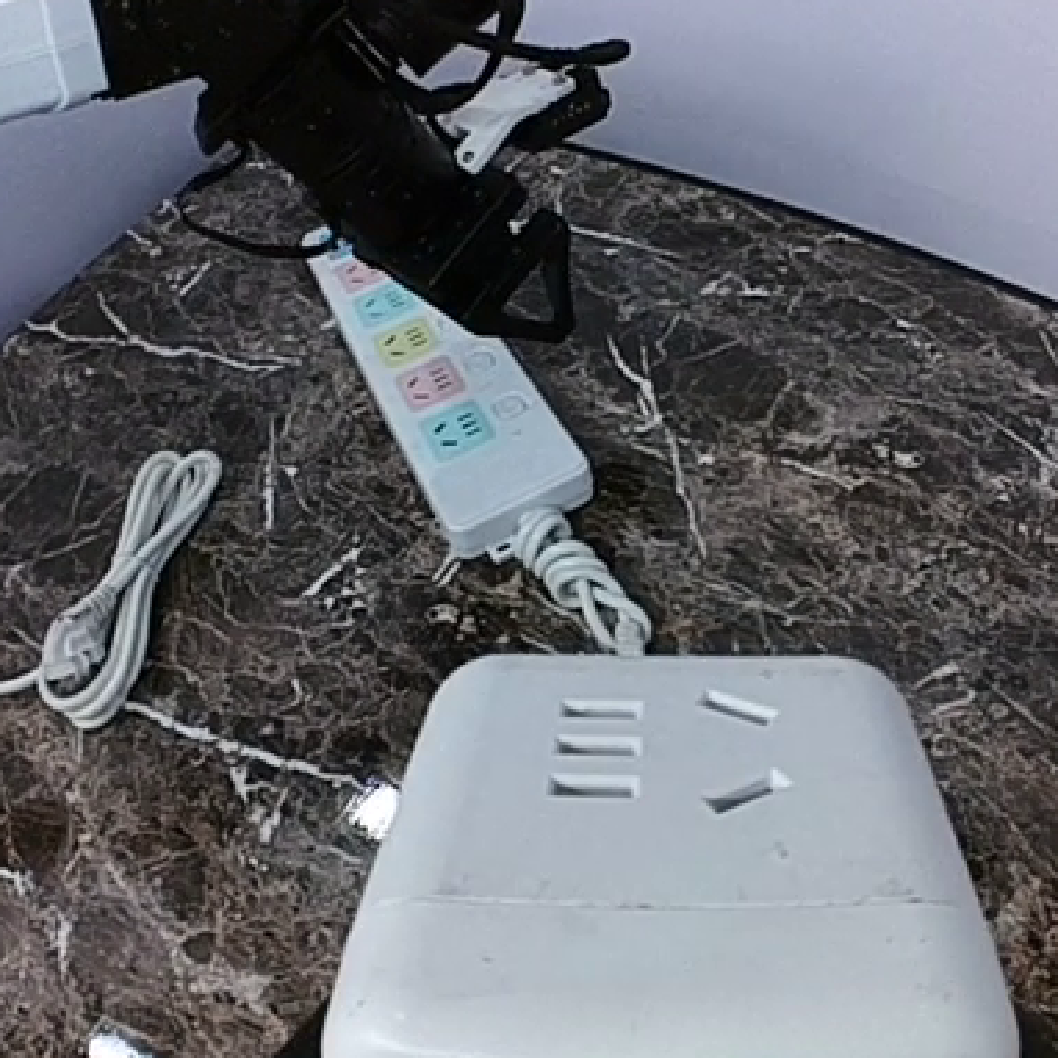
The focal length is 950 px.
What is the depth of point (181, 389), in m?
0.565
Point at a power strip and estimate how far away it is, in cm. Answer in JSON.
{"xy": [488, 450], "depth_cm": 48.1}
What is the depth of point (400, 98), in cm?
35.9
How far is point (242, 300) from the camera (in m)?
0.614
